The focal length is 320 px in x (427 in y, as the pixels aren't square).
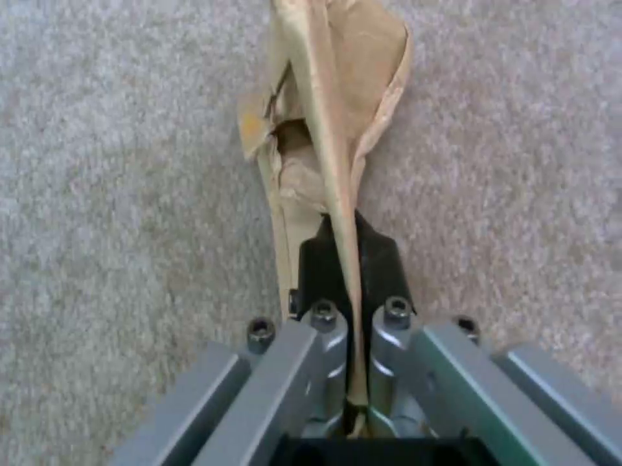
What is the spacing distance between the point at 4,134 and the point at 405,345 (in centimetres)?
17.4

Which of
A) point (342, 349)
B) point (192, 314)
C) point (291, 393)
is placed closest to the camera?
point (291, 393)

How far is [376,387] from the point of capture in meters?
0.095

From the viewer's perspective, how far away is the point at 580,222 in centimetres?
13.5

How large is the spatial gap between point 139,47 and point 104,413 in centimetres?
11.7

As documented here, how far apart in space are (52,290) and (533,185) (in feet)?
0.667

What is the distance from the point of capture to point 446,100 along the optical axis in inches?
5.63

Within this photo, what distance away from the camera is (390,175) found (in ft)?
0.447

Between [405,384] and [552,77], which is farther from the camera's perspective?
[552,77]

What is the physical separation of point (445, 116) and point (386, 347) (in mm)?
91

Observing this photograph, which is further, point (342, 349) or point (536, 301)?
point (536, 301)

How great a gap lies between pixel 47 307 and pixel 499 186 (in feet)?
0.623

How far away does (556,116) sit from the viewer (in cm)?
14.3

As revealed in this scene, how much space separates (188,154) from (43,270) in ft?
0.218

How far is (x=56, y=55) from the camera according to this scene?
14.1cm

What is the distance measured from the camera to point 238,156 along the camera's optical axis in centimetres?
13.6

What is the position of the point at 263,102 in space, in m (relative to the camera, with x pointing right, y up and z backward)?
(-0.021, 0.042, -0.133)

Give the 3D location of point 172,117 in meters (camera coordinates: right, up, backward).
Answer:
(-0.062, 0.038, -0.138)

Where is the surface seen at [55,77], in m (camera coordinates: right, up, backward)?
(-0.115, 0.052, -0.139)

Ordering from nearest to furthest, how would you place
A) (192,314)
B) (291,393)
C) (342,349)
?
(291,393) < (342,349) < (192,314)

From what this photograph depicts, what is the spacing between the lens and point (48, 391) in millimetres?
117

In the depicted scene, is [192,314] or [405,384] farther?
[192,314]

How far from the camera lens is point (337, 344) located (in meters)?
0.090
